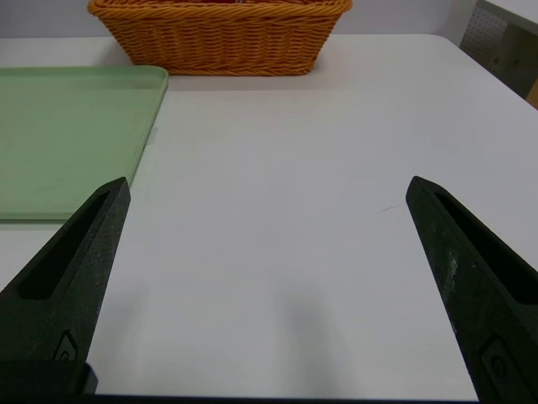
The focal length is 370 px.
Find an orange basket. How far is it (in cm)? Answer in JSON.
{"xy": [194, 37], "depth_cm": 41.0}
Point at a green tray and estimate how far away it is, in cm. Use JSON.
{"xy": [1, 141], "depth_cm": 34.7}
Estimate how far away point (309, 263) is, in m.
0.234
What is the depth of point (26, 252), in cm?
24.6
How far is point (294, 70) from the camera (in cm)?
44.4
